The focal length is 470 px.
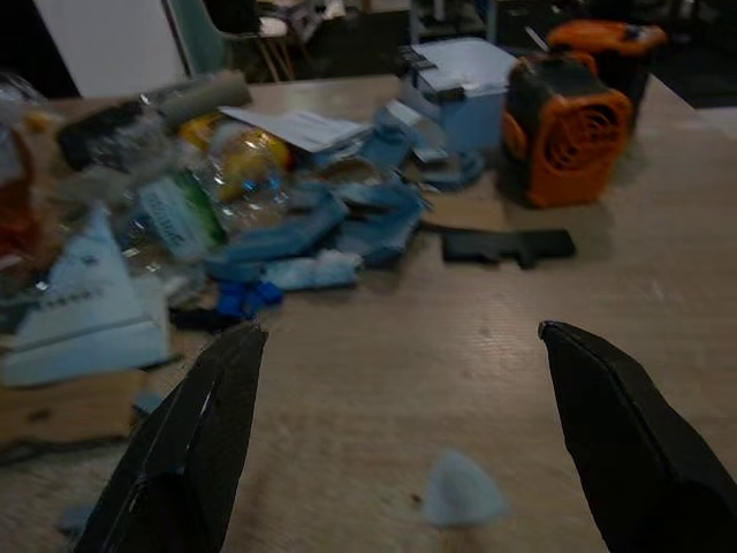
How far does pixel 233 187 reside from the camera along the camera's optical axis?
324mm

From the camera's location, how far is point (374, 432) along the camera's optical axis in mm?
211

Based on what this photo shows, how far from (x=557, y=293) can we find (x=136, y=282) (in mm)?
241

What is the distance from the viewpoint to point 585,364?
0.087m

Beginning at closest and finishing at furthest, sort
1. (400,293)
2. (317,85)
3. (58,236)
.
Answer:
(400,293) → (58,236) → (317,85)

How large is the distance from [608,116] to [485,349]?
6.78 inches

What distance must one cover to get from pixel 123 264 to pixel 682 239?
33.4 cm

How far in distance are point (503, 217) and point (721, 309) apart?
135 mm

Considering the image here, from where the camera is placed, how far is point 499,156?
15.55 inches

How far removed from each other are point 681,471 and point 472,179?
325 mm

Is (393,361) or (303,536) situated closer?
(303,536)

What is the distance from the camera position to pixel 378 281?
29.0 centimetres

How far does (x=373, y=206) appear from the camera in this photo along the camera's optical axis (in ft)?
1.044

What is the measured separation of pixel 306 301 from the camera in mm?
283

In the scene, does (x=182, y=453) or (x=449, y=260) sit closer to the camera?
(x=182, y=453)

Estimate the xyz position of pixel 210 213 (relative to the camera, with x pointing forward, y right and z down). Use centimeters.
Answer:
(30.5, -10.3, -4.0)

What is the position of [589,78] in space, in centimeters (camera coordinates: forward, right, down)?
(30.5, 14.4, -12.9)

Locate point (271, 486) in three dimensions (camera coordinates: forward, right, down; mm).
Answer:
(196, -41, 88)

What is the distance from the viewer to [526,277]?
279 mm

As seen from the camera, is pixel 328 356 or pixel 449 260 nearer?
pixel 328 356

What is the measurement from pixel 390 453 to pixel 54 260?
282mm

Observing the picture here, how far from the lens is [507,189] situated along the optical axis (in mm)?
355

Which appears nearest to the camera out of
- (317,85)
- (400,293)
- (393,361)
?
(393,361)
